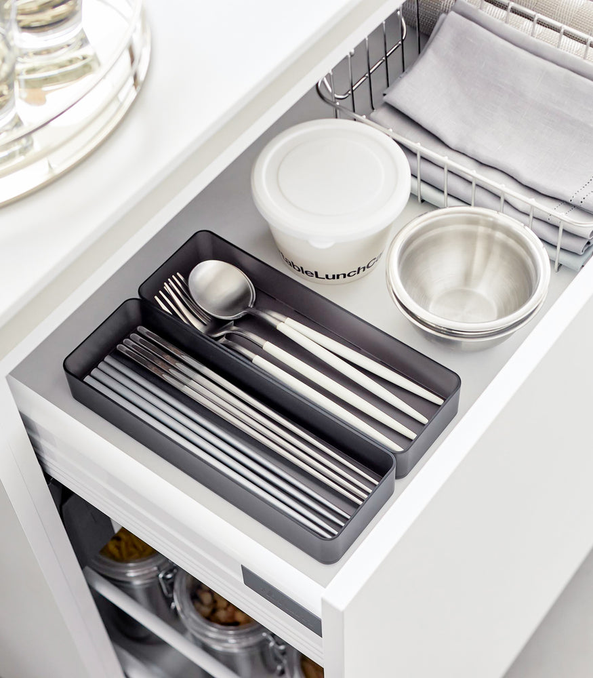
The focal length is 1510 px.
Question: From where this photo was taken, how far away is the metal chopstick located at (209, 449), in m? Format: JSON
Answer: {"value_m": 1.040}

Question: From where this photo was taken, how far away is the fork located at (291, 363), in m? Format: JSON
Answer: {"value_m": 1.073}

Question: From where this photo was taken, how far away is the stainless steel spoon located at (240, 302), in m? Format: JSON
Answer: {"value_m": 1.113}

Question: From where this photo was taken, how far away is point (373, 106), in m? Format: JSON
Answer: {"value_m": 1.234}

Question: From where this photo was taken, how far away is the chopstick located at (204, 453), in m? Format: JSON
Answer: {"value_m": 1.040}

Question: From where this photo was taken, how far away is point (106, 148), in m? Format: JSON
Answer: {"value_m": 0.952}

